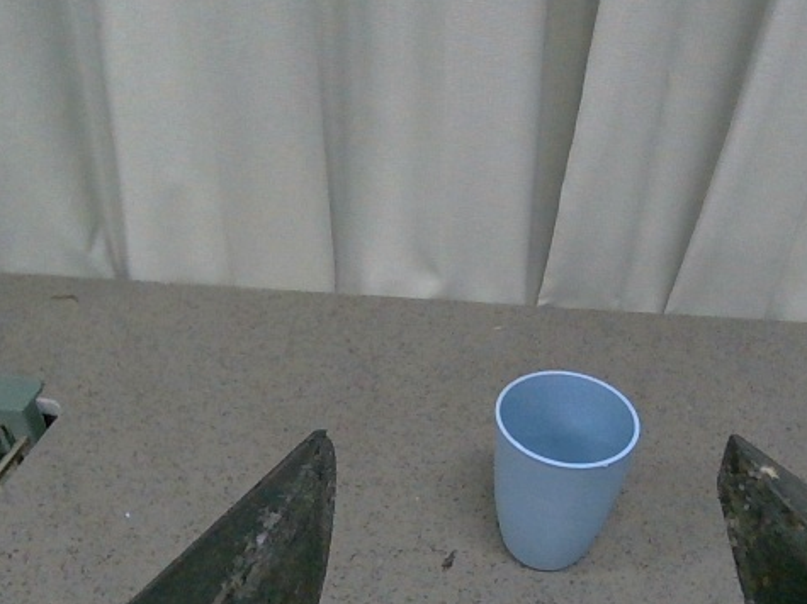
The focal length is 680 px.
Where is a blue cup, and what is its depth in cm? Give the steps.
Pixel: (566, 426)
Opposite edges: (567, 372), (567, 565)
Span in pixels = 565 - 372 = 193 px
Real span ≈ 11.5 cm
Distance from the camera = focal length · real span / span in pixels = 680 · 11.5 / 193 = 40.5 cm
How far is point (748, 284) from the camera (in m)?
0.655
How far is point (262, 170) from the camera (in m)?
0.617
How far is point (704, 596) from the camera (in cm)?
40.6
